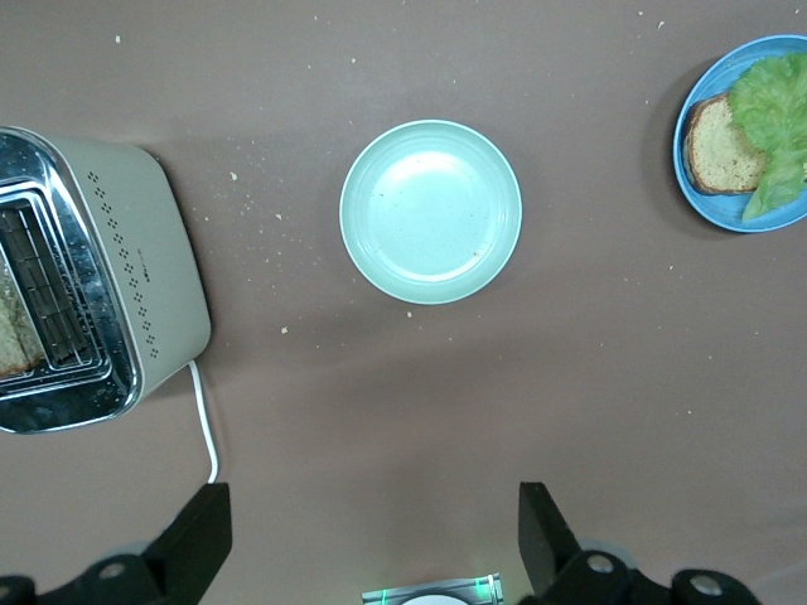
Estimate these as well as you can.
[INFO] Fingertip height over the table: 420 mm
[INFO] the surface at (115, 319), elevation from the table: 178 mm
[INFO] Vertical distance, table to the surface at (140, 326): 156 mm
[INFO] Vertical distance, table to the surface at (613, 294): 0 mm
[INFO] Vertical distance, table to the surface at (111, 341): 179 mm
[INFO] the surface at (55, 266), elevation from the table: 176 mm
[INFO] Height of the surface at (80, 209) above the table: 176 mm
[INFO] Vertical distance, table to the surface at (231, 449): 0 mm
